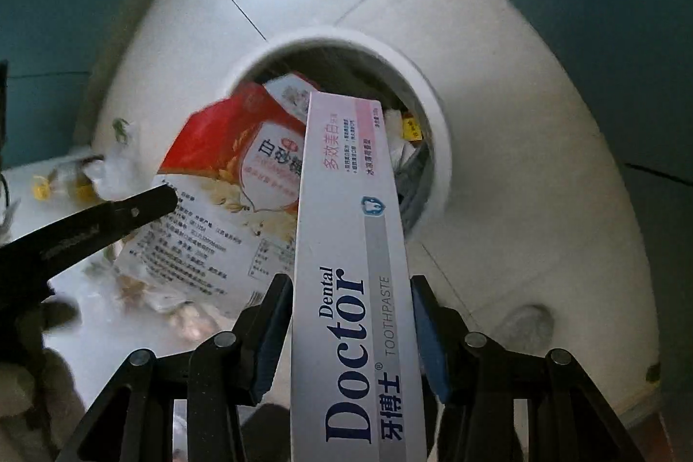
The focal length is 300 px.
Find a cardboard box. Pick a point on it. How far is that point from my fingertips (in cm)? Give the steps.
Where the fingertips would meet: at (351, 287), depth ≈ 12.9 cm
Cardboard box: at (357, 405), depth ≈ 7.6 cm
Forward = object depth - fingertip depth = 7.6 - 12.9 = -5.3 cm
Right of the fingertips ≈ 0.2 cm
Down from the fingertips ≈ 2.4 cm
Distance = √(forward² + right² + down²) = √((-5.3)² + 0.2² + 2.4²) = 5.8 cm
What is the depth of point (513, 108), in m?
0.392
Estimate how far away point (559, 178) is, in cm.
38.9
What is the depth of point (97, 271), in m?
0.676
